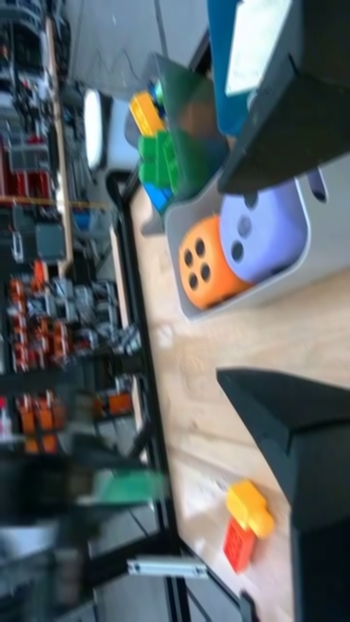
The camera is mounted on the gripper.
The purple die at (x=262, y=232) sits 22.9 centimetres from the camera.
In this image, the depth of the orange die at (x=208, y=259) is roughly 29.9 centimetres.
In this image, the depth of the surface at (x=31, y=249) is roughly 230.6 centimetres.
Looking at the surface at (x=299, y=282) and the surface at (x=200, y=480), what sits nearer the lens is the surface at (x=299, y=282).
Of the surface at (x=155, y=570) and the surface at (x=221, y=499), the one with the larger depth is the surface at (x=155, y=570).
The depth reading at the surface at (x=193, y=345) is 51.1 centimetres.
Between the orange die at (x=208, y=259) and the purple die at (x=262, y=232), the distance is 7.7 centimetres.
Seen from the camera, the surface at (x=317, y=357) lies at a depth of 29.6 centimetres.
